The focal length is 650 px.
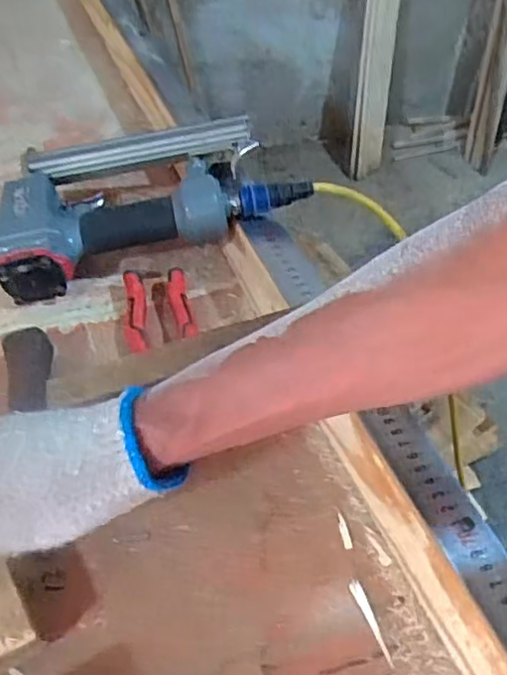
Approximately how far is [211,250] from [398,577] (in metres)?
0.338

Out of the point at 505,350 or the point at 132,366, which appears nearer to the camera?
the point at 505,350

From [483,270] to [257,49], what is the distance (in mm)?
1873

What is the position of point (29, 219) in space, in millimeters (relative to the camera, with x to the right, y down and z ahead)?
(-188, -98, 548)

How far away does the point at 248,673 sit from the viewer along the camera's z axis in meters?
0.366

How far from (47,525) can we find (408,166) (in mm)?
2043

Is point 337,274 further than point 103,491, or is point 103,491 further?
point 337,274

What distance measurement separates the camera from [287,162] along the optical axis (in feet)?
7.142

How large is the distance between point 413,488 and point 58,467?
219 mm

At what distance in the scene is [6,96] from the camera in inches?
31.39

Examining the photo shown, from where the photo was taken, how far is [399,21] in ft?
6.329

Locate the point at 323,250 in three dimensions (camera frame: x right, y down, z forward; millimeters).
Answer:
(198, -242, 1833)

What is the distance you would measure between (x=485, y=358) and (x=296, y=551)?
0.619ft

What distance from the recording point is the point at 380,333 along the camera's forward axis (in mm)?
323

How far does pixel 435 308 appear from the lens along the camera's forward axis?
1.040ft

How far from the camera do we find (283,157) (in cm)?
217.0

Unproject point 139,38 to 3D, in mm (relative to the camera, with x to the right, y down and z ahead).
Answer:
(-140, -366, 809)

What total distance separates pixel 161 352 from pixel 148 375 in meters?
0.020

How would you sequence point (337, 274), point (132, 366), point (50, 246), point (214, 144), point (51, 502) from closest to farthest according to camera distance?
point (51, 502), point (132, 366), point (50, 246), point (214, 144), point (337, 274)

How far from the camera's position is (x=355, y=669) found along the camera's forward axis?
371 millimetres

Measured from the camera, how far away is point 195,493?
0.444 metres

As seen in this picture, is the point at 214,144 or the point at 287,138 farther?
the point at 287,138

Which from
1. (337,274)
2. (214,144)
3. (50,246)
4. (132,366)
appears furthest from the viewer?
(337,274)
